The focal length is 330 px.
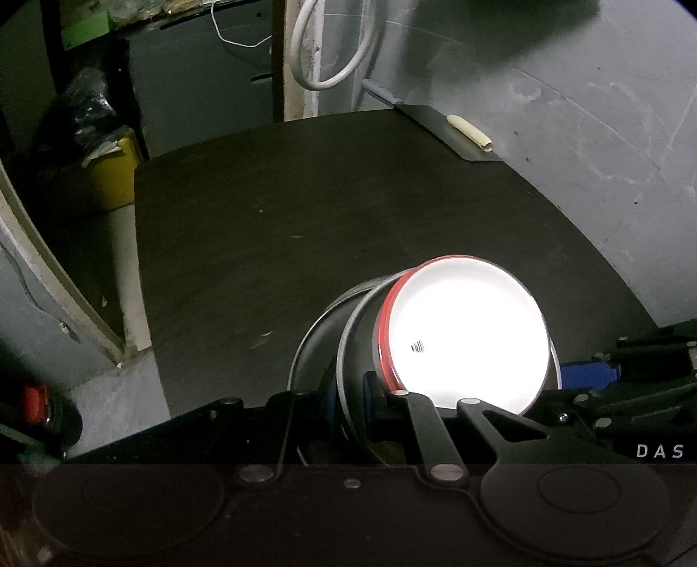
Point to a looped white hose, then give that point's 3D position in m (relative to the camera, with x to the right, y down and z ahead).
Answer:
(331,47), at (-0.046, -0.507, 0.529)

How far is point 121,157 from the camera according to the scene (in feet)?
3.404

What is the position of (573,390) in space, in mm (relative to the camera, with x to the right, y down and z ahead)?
(112, 50, 133)

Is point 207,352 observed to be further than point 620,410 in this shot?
Yes

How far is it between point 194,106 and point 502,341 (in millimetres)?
1003

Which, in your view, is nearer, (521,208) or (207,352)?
(207,352)

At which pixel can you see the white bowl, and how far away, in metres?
(466, 336), 0.157 metres

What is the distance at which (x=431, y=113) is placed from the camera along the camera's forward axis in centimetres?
47.2

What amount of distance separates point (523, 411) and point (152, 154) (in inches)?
42.67

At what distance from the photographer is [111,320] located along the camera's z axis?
32.90 inches

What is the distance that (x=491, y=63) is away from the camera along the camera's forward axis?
1.160 ft

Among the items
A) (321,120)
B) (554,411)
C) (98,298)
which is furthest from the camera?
(98,298)

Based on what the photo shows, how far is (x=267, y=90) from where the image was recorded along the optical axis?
852mm

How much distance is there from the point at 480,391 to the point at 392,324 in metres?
0.055

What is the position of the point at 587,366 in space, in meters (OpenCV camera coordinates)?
(0.139, 0.044, 0.152)

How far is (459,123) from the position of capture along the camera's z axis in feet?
1.442

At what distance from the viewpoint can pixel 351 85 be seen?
0.612 meters

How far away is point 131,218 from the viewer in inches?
47.53

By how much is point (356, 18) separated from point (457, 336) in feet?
2.159
